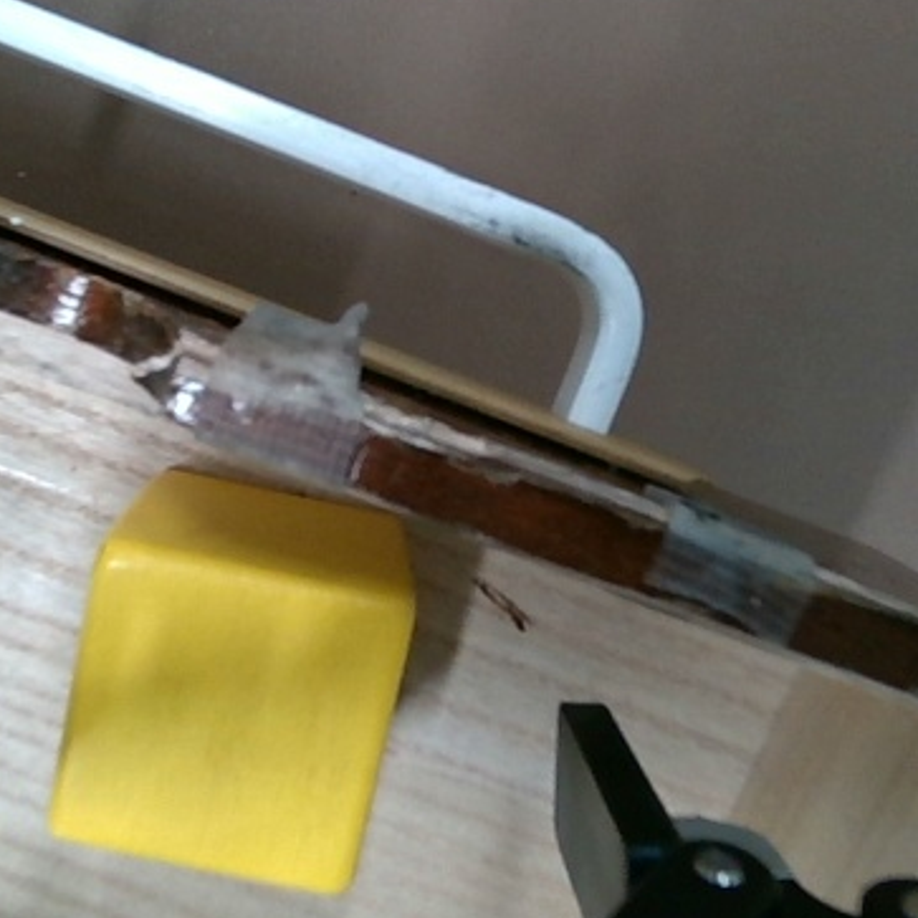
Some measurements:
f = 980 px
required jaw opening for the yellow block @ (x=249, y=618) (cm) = 4.8
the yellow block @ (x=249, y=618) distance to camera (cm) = 14.5
